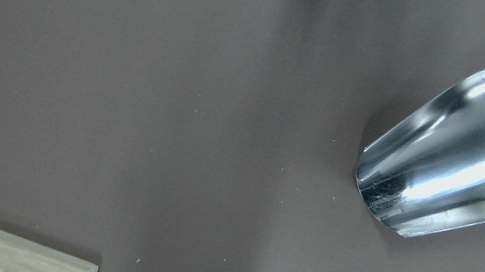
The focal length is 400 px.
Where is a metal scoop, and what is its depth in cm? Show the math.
Pixel: (473, 159)
Edges: (449, 88), (477, 222)
Apparent span = √((477 − 449)² + (222 − 88)²) = 137 px
True span ≈ 9.6 cm
Depth = focal length × true span ÷ apparent span = 400 × 9.6 ÷ 137 = 28.0 cm
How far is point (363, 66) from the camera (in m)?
0.297
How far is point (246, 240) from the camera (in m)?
0.300
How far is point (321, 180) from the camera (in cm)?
29.8
